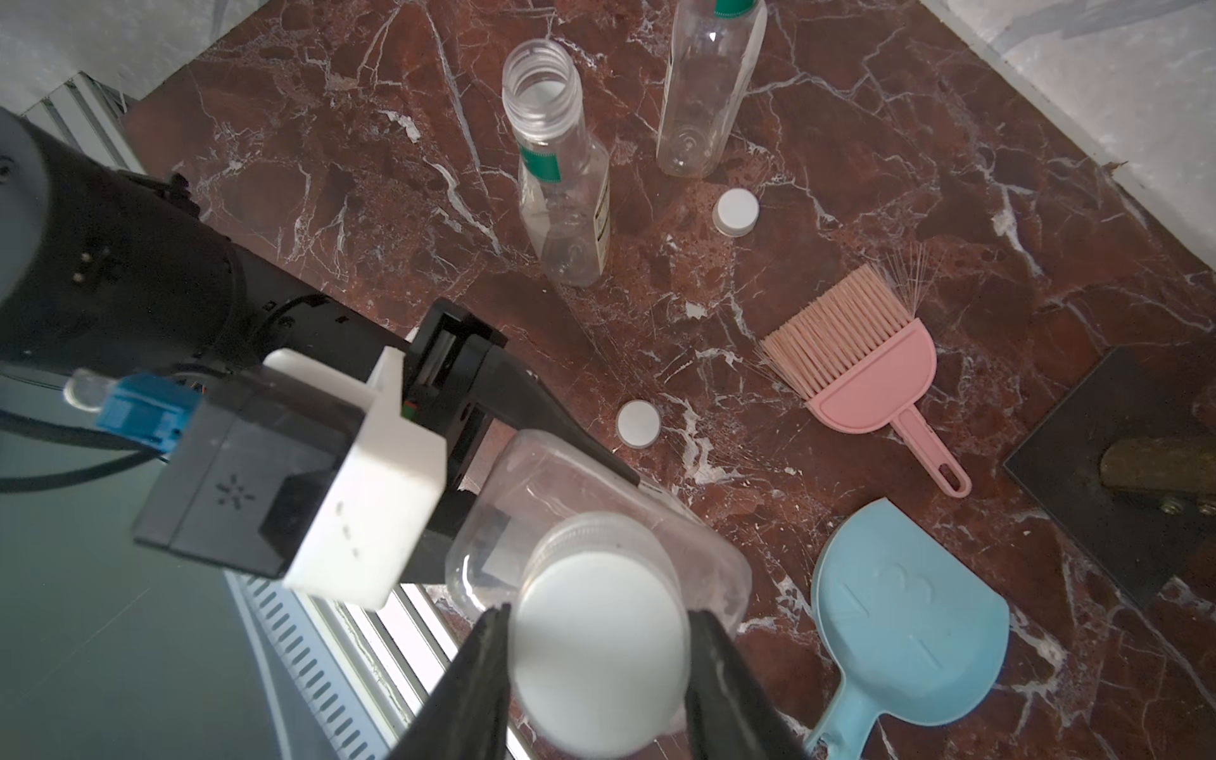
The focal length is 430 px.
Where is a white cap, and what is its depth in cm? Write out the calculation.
Position in the image: (736, 209)
Opposite edges: (726, 234), (745, 190)
Span in the image = sqrt((745 - 726)^2 + (234 - 190)^2) = 48 px
Actual span ≈ 4.3 cm
Depth = focal length * actual span / span in the image = 430 * 4.3 / 48 = 38.5 cm
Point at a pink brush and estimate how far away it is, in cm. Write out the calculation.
Position in the image: (855, 354)
Opposite edges: (846, 432), (935, 359)
Span in the image = sqrt((935 - 846)^2 + (432 - 359)^2) = 115 px
Actual span ≈ 10.0 cm
Depth = focal length * actual span / span in the image = 430 * 10.0 / 115 = 37.4 cm
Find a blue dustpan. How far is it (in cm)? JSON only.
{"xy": [914, 624], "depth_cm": 35.2}
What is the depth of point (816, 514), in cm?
36.9
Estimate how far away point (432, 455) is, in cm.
10.0
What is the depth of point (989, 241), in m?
0.393
